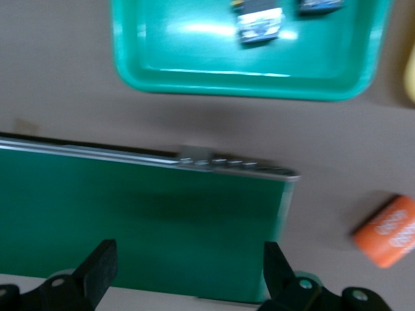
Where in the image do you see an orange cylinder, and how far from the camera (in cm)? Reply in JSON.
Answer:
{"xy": [387, 231], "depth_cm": 28.8}

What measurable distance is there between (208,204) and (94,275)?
133 millimetres

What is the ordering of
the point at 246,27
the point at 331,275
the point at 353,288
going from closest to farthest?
1. the point at 353,288
2. the point at 246,27
3. the point at 331,275

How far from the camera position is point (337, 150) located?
0.291 meters

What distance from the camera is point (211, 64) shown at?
0.266m

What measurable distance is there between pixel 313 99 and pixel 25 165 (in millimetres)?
288

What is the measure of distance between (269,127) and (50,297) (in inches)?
9.70

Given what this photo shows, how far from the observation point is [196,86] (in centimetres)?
25.4

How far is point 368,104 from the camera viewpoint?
27.3 cm

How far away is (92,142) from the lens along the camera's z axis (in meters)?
0.300

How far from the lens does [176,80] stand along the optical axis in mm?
258

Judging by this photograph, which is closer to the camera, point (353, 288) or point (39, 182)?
point (353, 288)

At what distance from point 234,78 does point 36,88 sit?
0.225 metres

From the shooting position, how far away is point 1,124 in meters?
0.298

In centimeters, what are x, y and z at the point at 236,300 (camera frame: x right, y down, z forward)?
(3.0, 15.9, 27.6)

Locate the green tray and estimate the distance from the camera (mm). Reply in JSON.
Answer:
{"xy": [194, 78], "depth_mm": 262}

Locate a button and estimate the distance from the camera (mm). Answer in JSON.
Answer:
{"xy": [259, 22], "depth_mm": 228}

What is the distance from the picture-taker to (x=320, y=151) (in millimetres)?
292

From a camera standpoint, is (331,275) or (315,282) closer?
(315,282)

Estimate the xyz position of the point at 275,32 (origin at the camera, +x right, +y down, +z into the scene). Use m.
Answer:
(0.061, -0.115, 0.231)
